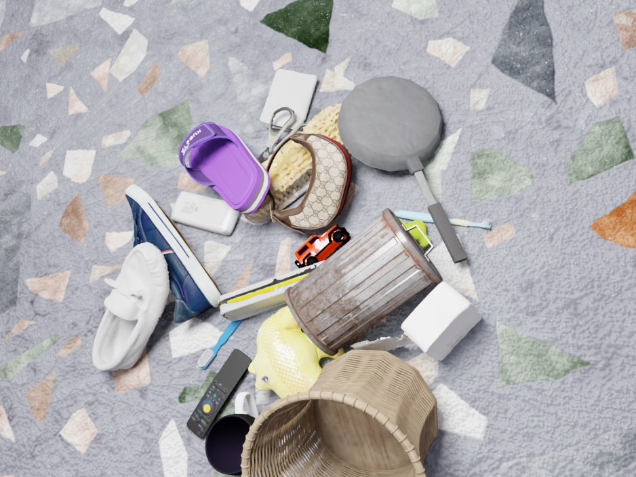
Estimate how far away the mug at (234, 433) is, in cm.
93.8
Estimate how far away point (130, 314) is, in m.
1.008
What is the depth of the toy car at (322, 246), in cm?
102.2
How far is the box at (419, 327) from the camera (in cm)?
89.7
